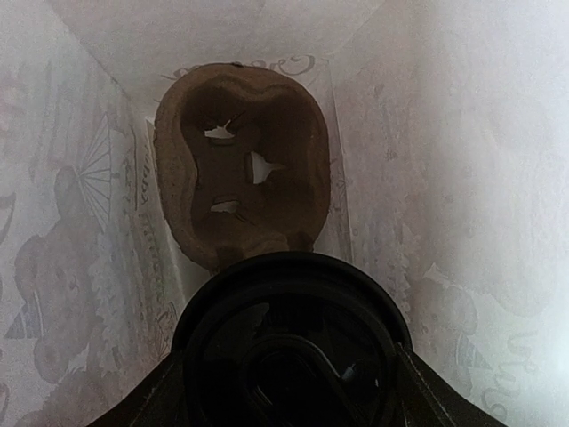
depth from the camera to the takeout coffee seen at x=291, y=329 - 8.2 cm.
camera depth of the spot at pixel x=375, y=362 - 8.1 cm.
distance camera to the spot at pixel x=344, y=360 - 8.2 cm.
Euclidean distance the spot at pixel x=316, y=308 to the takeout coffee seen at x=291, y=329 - 1.0 cm.
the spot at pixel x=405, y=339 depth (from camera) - 9.1 cm.
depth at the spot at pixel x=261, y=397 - 8.3 cm.
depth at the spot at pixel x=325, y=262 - 9.1 cm.
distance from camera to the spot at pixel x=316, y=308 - 8.1 cm.
